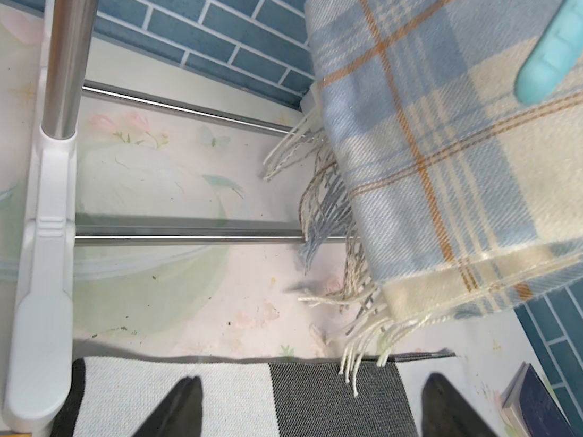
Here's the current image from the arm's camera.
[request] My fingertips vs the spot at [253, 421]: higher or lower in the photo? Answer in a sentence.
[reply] In the photo, the fingertips appear higher than the spot at [253, 421].
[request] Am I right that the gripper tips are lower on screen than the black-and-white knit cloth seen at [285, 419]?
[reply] No.
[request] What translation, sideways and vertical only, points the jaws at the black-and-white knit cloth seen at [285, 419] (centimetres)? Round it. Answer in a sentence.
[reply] Jog 2 cm to the left and 24 cm down.
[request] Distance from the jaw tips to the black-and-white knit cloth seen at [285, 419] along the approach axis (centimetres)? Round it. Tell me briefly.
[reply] Around 13 cm forward.
